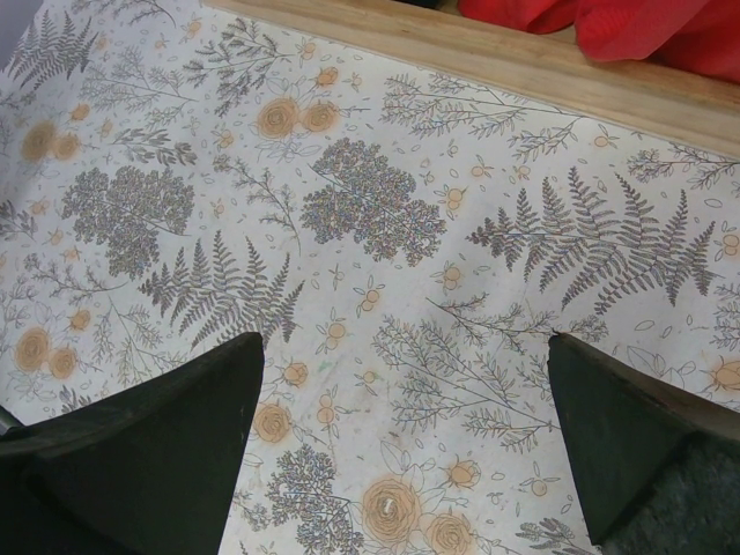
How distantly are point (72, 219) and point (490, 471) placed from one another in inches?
17.30

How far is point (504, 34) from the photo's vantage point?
1.069 ft

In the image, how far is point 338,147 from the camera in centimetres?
41.2

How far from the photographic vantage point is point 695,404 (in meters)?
0.086

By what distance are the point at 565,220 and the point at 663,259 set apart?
6.6 cm

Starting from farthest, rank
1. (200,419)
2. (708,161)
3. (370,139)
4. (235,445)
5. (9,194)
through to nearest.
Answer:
(9,194), (370,139), (708,161), (235,445), (200,419)

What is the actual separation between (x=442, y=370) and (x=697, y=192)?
203mm

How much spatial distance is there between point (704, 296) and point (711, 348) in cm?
3.2

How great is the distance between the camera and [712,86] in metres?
0.270

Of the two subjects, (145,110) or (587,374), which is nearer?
(587,374)

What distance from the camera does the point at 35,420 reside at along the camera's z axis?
0.447 m

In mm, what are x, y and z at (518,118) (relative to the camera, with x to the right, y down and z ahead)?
(110, -118, 364)

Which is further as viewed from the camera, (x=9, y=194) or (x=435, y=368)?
(x=9, y=194)

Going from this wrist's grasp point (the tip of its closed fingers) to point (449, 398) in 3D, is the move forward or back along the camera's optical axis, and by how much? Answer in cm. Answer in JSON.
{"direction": "forward", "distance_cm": 18.2}

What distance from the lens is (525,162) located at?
354 millimetres

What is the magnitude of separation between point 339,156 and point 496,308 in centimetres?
17.8

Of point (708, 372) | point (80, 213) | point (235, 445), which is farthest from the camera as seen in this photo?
point (80, 213)

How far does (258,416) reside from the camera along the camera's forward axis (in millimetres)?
375

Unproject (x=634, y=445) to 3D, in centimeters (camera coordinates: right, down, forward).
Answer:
(4.9, 3.1, 8.9)

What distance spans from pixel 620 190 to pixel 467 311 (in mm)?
131

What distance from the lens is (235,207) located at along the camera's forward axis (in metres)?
0.432

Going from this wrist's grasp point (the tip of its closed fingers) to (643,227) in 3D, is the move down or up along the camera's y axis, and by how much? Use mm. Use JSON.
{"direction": "up", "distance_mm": 52}

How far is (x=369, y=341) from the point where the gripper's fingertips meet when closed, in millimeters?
213

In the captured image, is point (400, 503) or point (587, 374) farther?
point (400, 503)

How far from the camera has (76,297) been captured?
467mm

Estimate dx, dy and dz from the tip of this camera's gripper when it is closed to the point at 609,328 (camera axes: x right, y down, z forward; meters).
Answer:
(0.142, 0.014, 0.158)

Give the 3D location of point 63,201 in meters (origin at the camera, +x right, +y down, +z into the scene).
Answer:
(-0.295, -0.073, 0.505)
